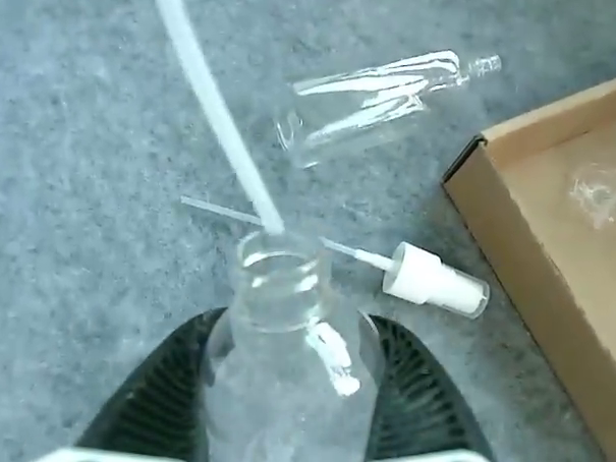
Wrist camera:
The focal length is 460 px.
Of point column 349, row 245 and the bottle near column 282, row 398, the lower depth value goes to the bottle near column 282, row 398.
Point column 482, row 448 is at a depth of 3.1in.
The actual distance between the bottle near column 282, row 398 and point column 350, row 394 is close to 0.6in.
